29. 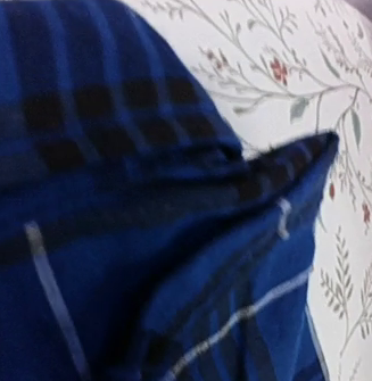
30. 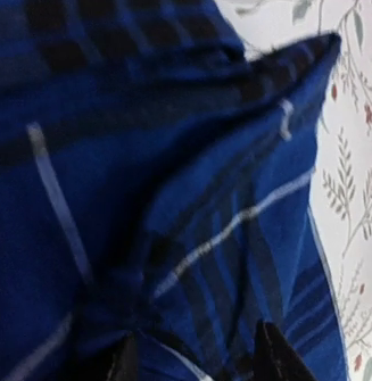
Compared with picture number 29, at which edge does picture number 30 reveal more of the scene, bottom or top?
bottom
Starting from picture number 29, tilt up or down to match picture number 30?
down
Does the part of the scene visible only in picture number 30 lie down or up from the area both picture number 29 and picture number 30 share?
down
